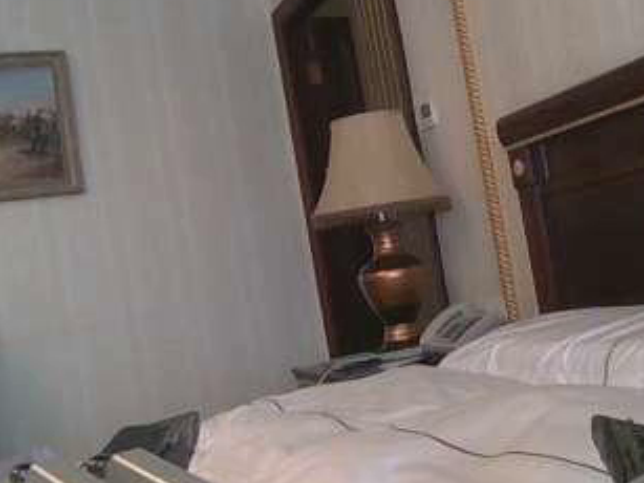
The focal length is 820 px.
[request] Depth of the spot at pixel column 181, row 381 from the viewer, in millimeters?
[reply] It's about 3559 mm away.
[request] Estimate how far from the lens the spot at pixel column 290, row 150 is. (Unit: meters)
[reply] Looks like 3.830 m.
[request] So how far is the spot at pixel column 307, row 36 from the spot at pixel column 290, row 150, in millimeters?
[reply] That's roughly 523 mm.
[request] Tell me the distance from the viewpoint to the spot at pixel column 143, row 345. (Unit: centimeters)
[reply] Looks like 352.0 cm.
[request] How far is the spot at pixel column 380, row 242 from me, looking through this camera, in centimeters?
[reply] 252.5 cm.
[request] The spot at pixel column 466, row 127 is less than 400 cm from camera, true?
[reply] yes
